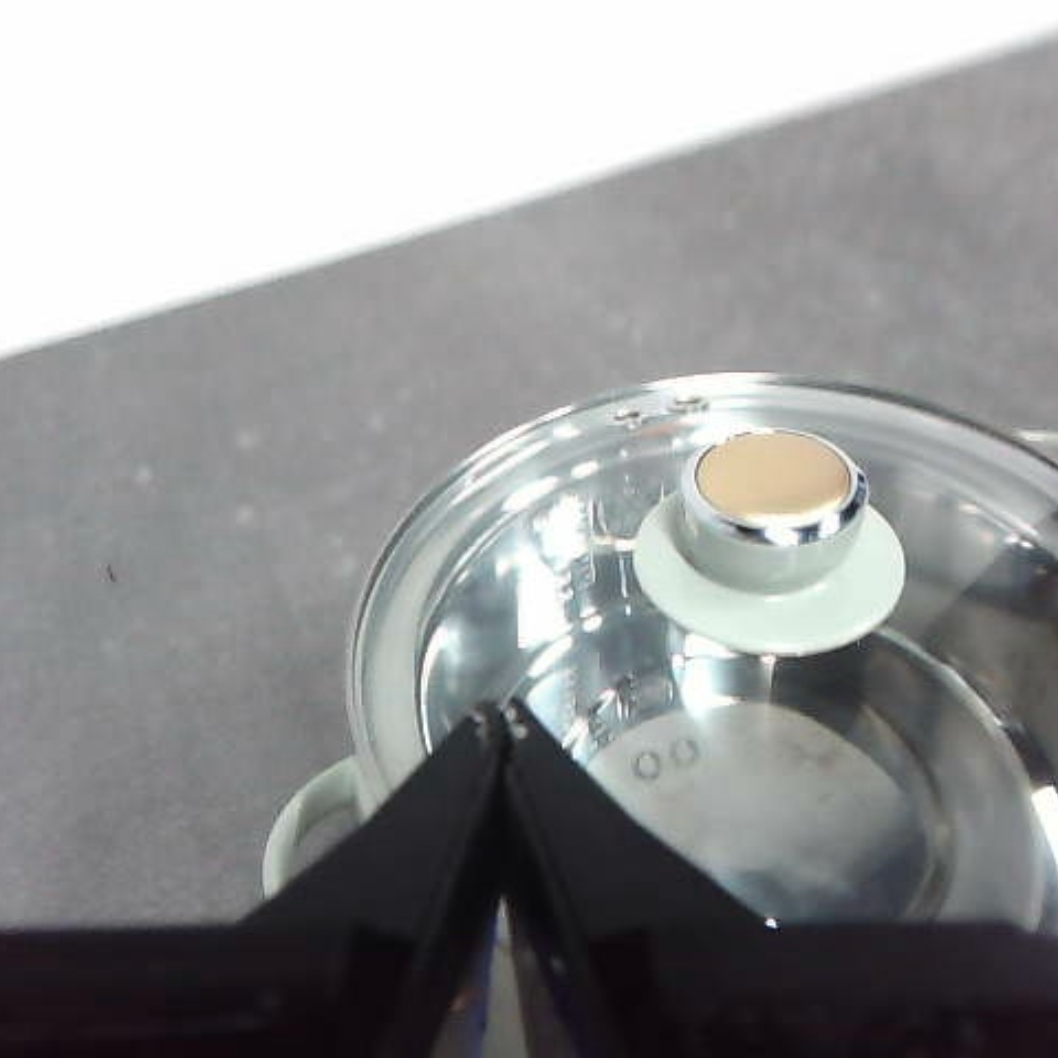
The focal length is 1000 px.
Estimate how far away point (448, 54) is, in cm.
71.2
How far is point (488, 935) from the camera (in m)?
0.114
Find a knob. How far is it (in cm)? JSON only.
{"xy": [774, 514], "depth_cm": 24.3}
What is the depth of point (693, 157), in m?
0.846
